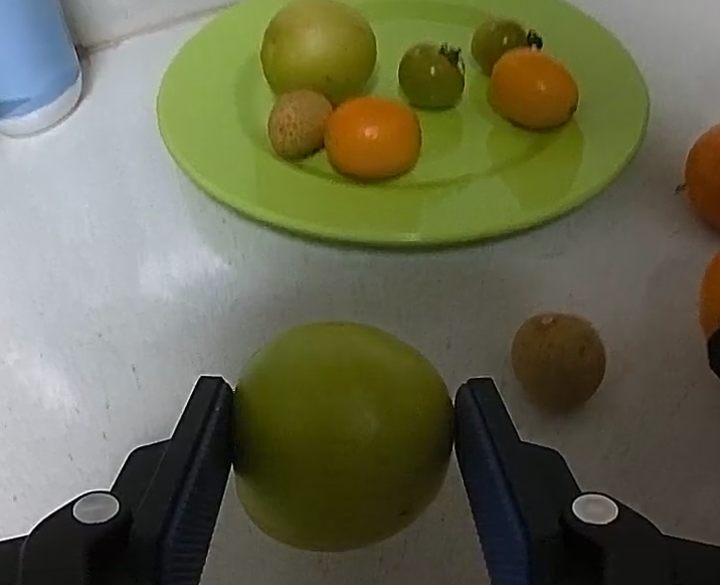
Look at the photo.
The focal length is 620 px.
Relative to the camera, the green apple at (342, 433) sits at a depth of 10 cm.
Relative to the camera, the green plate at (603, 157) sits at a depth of 22 cm.
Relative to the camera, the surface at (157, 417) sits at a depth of 18 cm.
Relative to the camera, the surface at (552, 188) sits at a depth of 21 cm.
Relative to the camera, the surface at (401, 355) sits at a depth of 11 cm.
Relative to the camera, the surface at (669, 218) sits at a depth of 22 cm.
